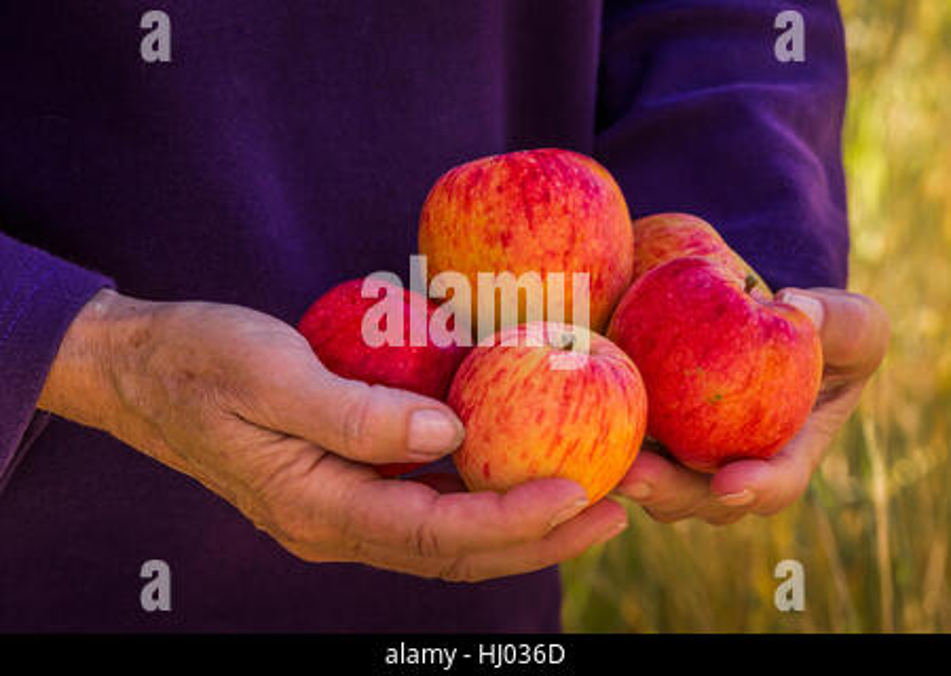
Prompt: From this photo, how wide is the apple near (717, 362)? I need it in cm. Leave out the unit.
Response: 7.0

